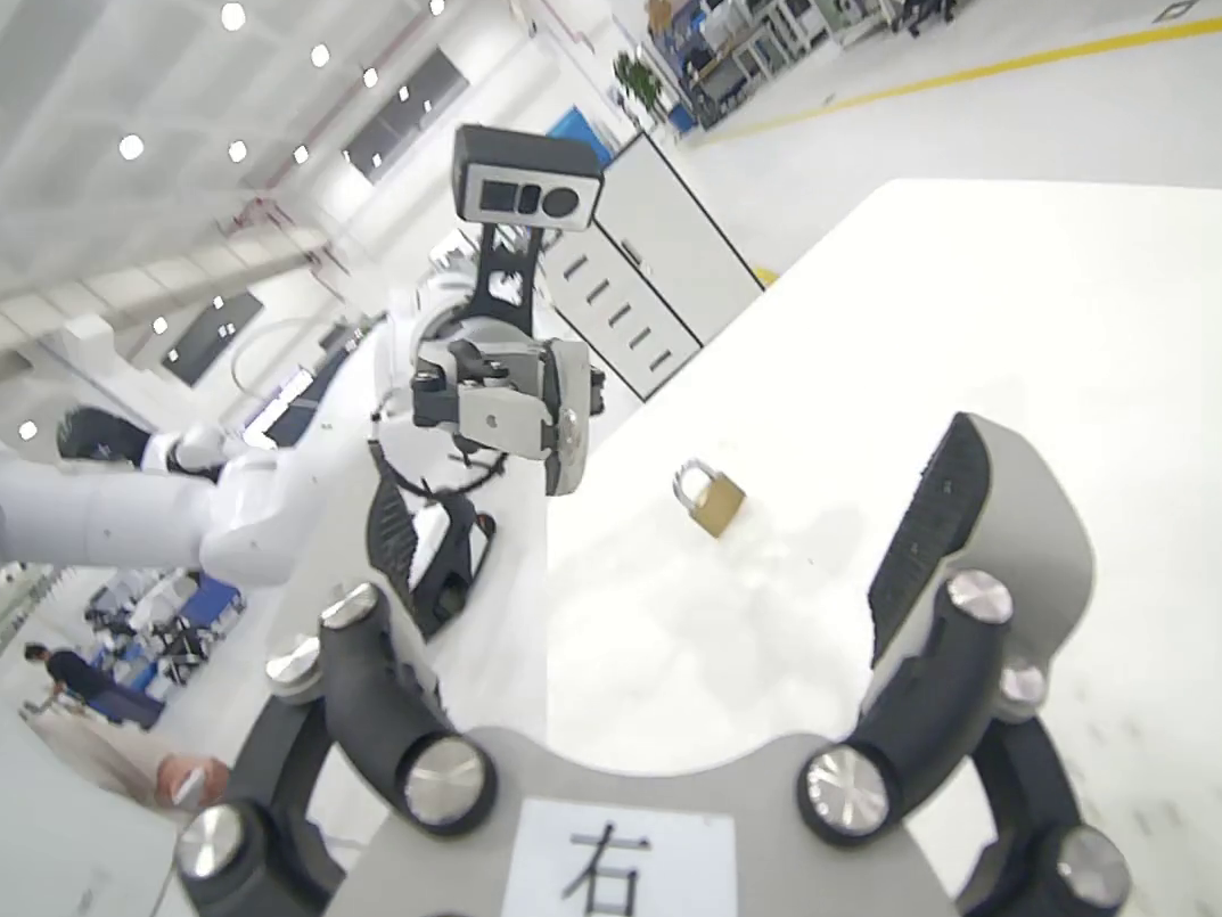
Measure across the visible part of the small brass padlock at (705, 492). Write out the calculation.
Real span ≈ 6.0 cm
Edges: (679, 467), (733, 520)
Span in pixels = sqrt((733 - 679)^2 + (520 - 467)^2) = 76 px
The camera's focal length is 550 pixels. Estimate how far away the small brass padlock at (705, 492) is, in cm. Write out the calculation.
Depth = focal length * real span / span in pixels = 550 * 6.0 / 76 = 43.4 cm
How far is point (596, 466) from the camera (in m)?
0.701
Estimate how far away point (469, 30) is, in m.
5.720
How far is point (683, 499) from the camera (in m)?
0.437
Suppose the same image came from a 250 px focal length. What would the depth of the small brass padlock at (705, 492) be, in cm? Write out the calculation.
Depth = focal length * real span / span in pixels = 250 * 6.0 / 76 = 19.7 cm
